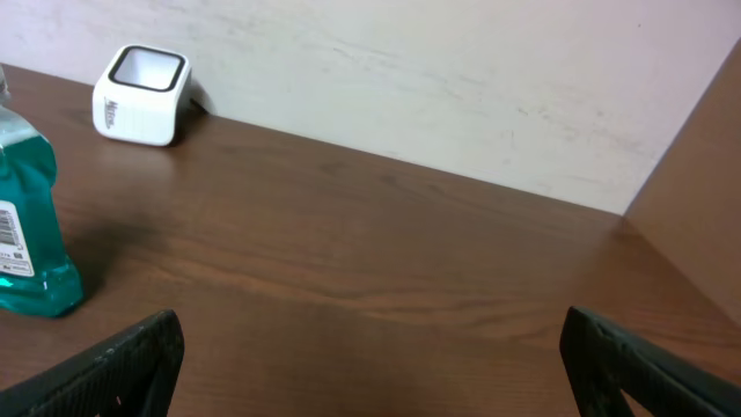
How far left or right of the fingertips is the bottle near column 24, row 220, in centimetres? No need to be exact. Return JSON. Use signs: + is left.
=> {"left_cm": 18}
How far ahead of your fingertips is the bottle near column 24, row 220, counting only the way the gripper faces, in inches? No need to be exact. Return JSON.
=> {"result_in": 4}
